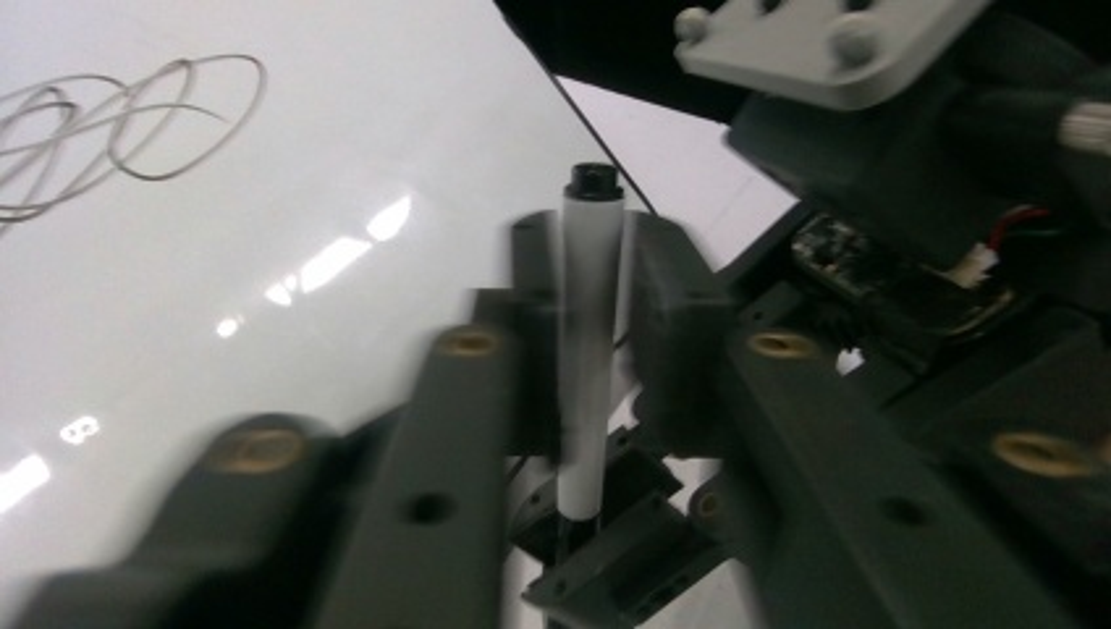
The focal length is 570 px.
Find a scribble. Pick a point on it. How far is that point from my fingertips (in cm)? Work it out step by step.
Where the fingertips would meet: pixel (580, 290), depth: about 10.8 cm
Scribble: pixel (56, 124), depth: about 16.3 cm
Forward = object depth - fingertip depth = 16.3 - 10.8 = 5.5 cm
Right of the fingertips: about -14.8 cm
Down from the fingertips: about -5.0 cm
Straight-line distance = sqrt(forward^2 + right^2 + down^2) = sqrt(5.5^2 + (-14.8)^2 + (-5.0)^2) = 16.6 cm
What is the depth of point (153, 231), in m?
0.170
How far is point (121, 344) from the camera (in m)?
0.159
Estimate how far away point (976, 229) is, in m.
0.091
